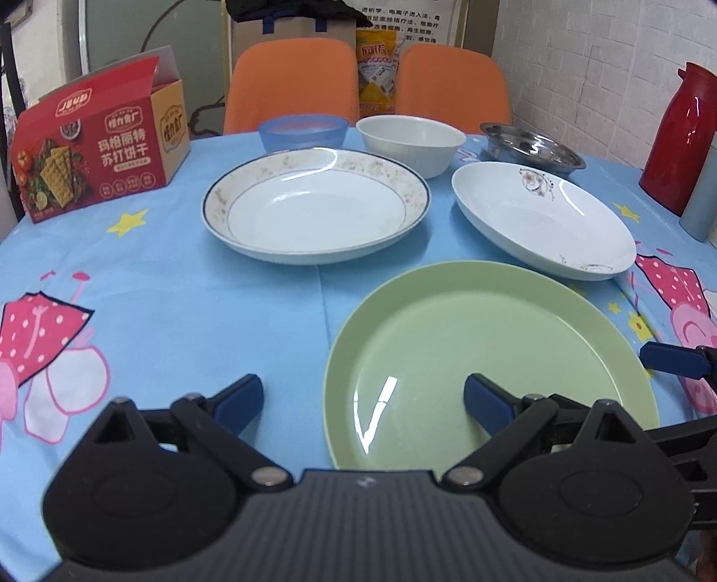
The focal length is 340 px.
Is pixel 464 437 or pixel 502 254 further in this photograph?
pixel 502 254

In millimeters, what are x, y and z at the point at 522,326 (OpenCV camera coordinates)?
(90, 17, 183)

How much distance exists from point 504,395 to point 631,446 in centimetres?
5.8

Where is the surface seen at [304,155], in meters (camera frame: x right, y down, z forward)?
(-0.063, -0.135, 0.293)

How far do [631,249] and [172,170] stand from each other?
46.7 cm

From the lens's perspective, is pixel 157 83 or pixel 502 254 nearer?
pixel 502 254

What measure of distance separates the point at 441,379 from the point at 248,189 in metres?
0.22

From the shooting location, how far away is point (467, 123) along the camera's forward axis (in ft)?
2.73

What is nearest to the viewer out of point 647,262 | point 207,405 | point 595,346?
point 207,405

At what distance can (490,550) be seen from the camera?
0.04 meters

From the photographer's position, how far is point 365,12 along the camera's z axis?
90.7cm

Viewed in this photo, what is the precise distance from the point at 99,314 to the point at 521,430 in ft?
0.78

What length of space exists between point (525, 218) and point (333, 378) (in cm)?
24.0

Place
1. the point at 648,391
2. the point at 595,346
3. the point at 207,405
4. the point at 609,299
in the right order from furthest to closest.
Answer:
1. the point at 609,299
2. the point at 595,346
3. the point at 648,391
4. the point at 207,405

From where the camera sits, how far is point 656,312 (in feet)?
0.67

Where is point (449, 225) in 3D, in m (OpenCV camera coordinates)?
(0.064, -0.059, 0.263)

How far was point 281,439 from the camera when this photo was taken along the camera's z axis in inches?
5.10

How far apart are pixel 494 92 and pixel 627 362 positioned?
3.073ft

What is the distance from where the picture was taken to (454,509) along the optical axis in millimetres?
50

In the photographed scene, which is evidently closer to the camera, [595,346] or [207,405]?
[207,405]

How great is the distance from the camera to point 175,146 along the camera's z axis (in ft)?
1.03

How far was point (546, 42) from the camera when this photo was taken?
71.4 cm

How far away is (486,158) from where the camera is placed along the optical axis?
0.38 meters
